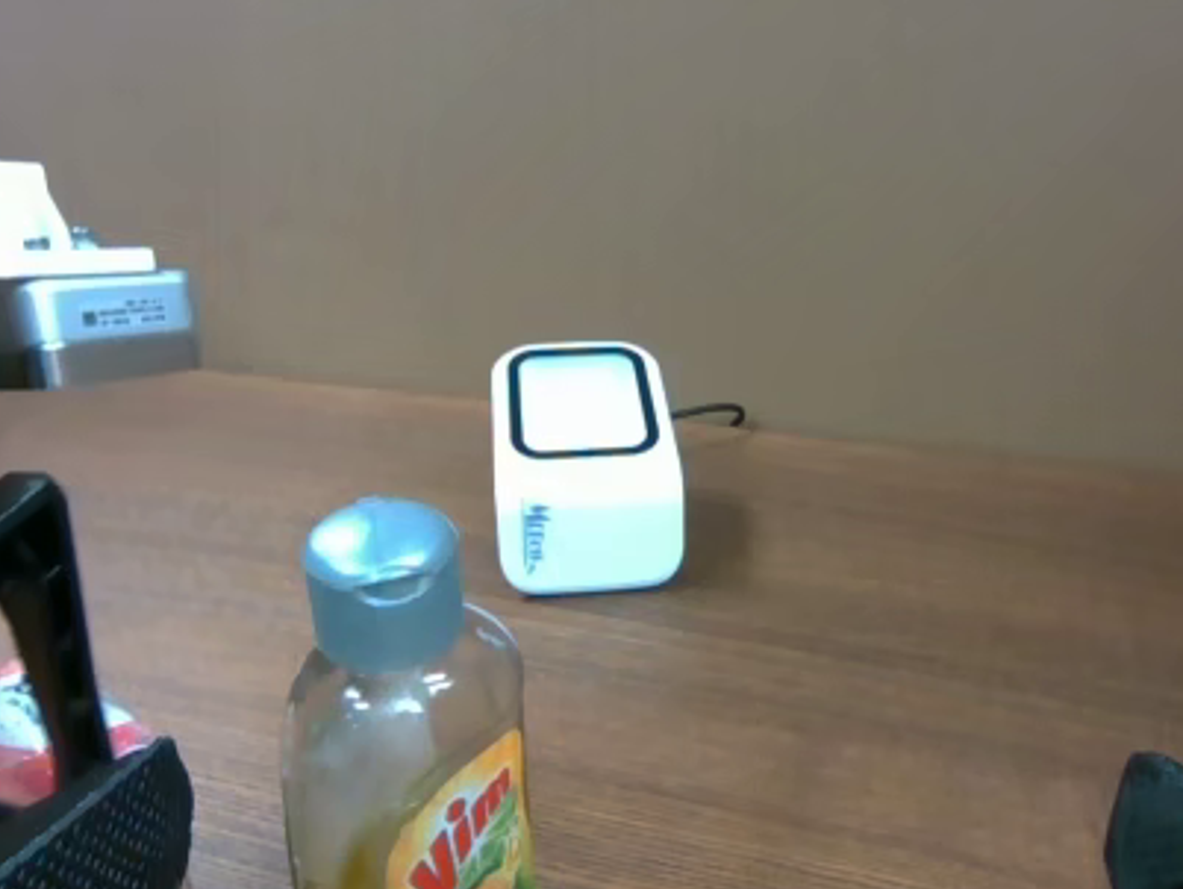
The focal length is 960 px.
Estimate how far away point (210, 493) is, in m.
0.56
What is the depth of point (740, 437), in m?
0.63
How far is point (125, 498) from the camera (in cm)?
55.4
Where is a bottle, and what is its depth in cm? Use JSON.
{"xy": [401, 743], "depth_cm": 19.8}
